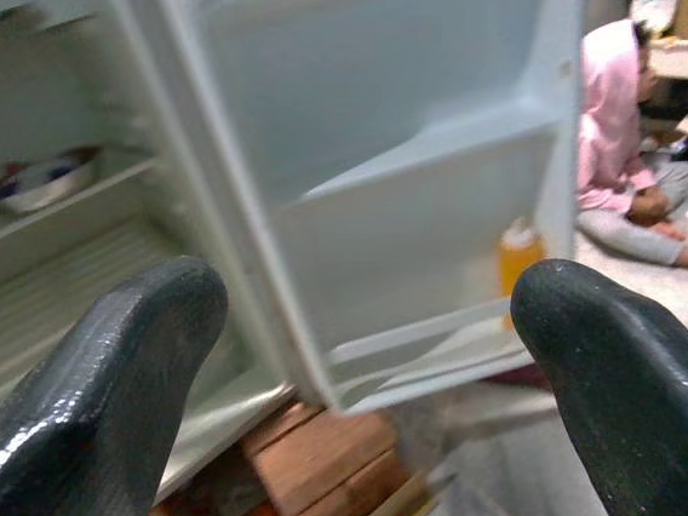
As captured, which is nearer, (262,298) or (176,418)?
(176,418)

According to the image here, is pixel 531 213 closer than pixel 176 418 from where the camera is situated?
No

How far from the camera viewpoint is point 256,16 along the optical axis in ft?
1.472

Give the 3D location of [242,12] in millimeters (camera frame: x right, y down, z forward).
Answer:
(-92, -223, 441)

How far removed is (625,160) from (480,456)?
3.058 feet

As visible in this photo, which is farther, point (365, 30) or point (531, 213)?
point (531, 213)

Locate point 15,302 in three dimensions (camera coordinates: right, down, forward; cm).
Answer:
(-53.9, 7.3, 79.7)

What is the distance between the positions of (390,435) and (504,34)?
2.018ft

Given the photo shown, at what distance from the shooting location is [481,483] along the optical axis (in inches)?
34.58

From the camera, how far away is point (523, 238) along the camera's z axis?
0.634 m

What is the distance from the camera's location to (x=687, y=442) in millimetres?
59

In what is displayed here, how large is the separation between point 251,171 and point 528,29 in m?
0.326

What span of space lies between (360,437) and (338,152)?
0.467 meters

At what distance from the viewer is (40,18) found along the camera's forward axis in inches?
21.34

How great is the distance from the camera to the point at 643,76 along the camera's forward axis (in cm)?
118.5

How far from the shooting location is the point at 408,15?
49.0cm

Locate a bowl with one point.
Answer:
[29,183]

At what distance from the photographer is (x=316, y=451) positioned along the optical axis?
0.786m
